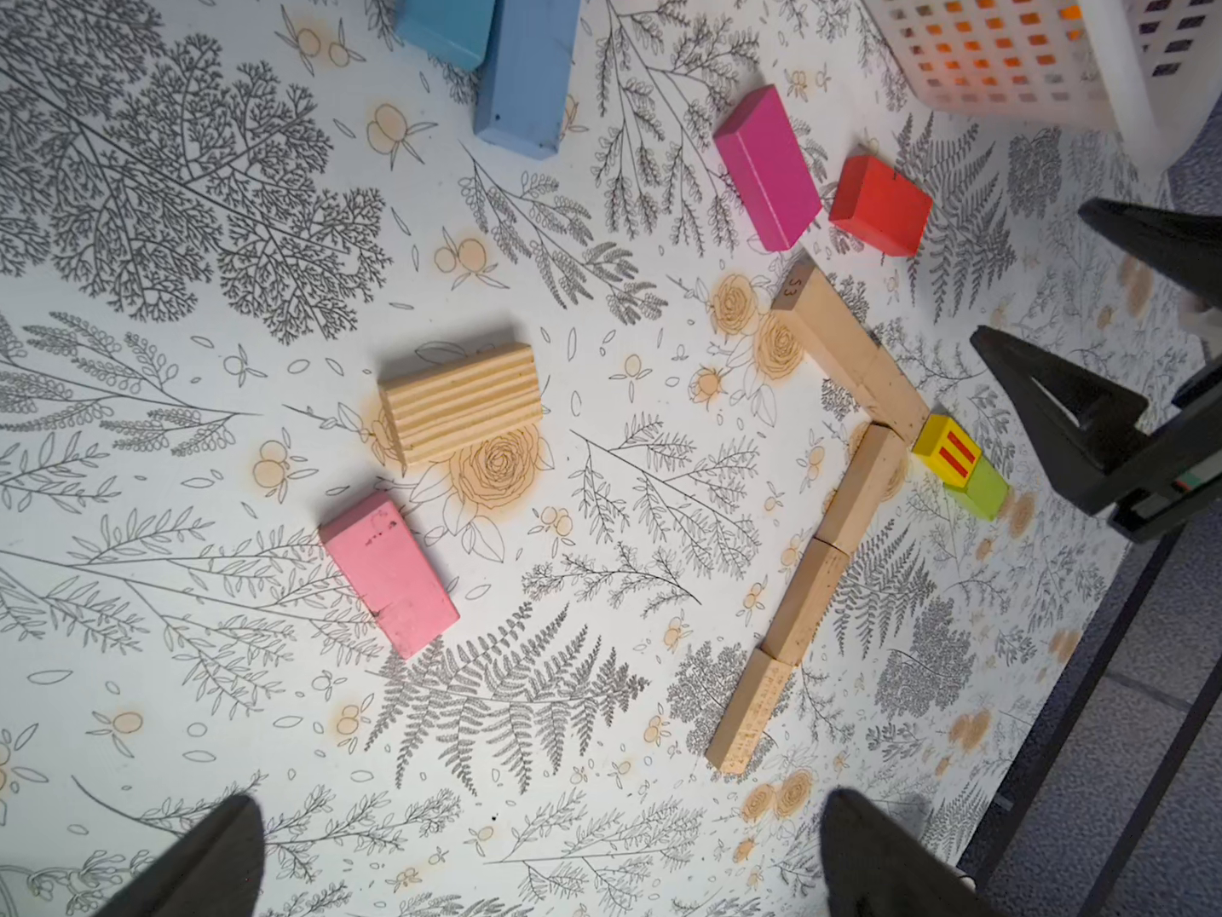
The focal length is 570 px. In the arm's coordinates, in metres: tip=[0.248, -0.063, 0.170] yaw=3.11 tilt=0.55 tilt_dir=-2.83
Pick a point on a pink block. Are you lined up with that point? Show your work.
Pink block: pixel (369, 543)
Where the gripper would land: (344, 537)
Gap right in the image ≈ 0.008 m
Gap up in the image ≈ -0.004 m
Image right, in the arm's axes = (cos(yaw), sin(yaw)) = (cos(3.11), sin(3.11)) = (-1.000, 0.032)
Image up, in the arm's axes = (-sin(yaw), cos(yaw)) = (-0.032, -1.000)
Move = gap right × image right + gap up × image up = 0.008 × (-1.000, 0.032) + (-0.004) × (-0.032, -1.000) = (-0.008, 0.004) m
New position = tip + move = (0.248, -0.063) + (-0.008, 0.004) = (0.240, -0.059) m
Length of the move = √((-0.008)² + 0.004²) = 0.009 m
Lined up (within 0.02 m)? 0.009 < 0.02, so yes
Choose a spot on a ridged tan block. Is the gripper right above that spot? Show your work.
Ridged tan block: pixel (454, 404)
Where the gripper would land: (344, 537)
Gap right in the image ≈ 0.044 m
Gap up in the image ≈ 0.043 m
Image right, in the arm's axes = (cos(yaw), sin(yaw)) = (cos(3.11), sin(3.11)) = (-1.000, 0.032)
Image up, in the arm's axes = (-sin(yaw), cos(yaw)) = (-0.032, -1.000)
Move = gap right × image right + gap up × image up = 0.044 × (-1.000, 0.032) + 0.043 × (-0.032, -1.000) = (-0.045, -0.042) m
New position = tip + move = (0.248, -0.063) + (-0.045, -0.042) = (0.203, -0.105) m
Length of the move = √((-0.045)² + (-0.042)²) = 0.062 m
Lined up (within 0.02 m)? 0.062 ≥ 0.02, so no
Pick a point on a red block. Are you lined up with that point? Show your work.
Red block: pixel (880, 205)
Where the gripper would land: (344, 537)
Gap right in the image ≈ 0.274 m
Gap up in the image ≈ 0.122 m
Image right, in the arm's axes = (cos(yaw), sin(yaw)) = (cos(3.11), sin(3.11)) = (-1.000, 0.032)
Image up, in the arm's axes = (-sin(yaw), cos(yaw)) = (-0.032, -1.000)
Move = gap right × image right + gap up × image up = 0.274 × (-1.000, 0.032) + 0.122 × (-0.032, -1.000) = (-0.278, -0.113) m
New position = tip + move = (0.248, -0.063) + (-0.278, -0.113) = (-0.030, -0.176) m
Length of the move = √((-0.278)² + (-0.113)²) = 0.300 m
Lined up (within 0.02 m)? 0.300 ≥ 0.02, so no
